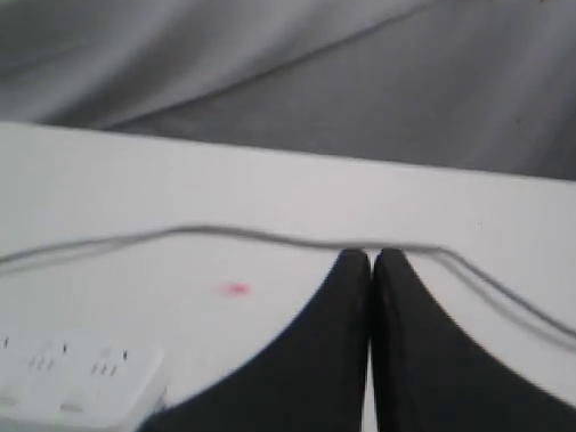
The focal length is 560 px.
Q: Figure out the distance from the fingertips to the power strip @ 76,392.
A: approx 30.2 cm
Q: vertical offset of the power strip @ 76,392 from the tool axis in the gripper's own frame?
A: down 17.6 cm
